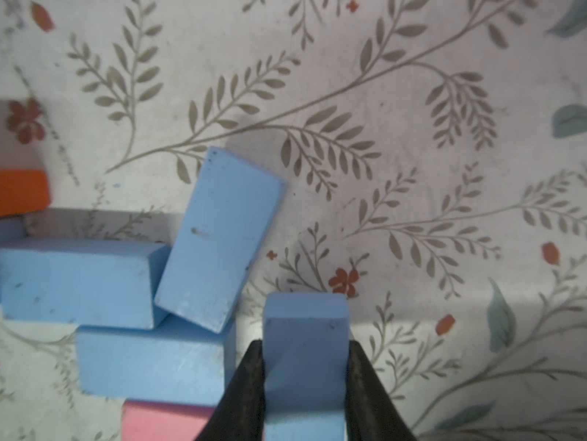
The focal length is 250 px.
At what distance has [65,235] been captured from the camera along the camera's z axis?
0.368 feet

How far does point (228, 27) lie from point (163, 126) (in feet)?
0.140

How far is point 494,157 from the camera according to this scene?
91mm

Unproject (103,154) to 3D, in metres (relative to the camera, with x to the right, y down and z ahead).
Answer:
(-0.077, -0.025, 0.103)

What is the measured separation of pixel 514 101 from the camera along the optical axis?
8.7 cm

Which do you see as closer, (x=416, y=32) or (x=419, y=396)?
(x=416, y=32)

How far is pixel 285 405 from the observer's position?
3.28 inches

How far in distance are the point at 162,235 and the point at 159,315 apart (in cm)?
3.0

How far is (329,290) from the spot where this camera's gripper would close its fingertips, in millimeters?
26

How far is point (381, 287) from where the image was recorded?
4.10 inches

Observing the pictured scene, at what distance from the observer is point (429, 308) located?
4.10 inches

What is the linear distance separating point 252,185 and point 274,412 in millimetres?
72

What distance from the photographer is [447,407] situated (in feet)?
0.368

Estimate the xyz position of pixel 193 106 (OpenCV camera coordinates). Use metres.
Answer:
(-0.039, -0.041, 0.097)

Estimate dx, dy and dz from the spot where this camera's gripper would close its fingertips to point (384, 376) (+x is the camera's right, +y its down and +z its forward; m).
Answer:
(0.037, 0.017, 0.016)

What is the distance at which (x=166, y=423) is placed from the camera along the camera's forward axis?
0.355ft

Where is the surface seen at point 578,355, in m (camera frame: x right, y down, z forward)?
(0.126, 0.055, 0.103)

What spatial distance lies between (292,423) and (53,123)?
5.48 inches

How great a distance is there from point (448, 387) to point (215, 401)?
4.07 inches

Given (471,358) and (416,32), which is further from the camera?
(471,358)

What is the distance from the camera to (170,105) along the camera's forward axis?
9.7cm

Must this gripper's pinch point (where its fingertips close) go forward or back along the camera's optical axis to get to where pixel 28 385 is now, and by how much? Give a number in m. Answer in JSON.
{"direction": "forward", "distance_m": 0.031}

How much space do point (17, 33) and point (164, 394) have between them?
143 mm

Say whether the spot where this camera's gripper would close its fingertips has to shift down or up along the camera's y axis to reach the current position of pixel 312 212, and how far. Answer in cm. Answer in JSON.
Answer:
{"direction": "up", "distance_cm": 5.2}
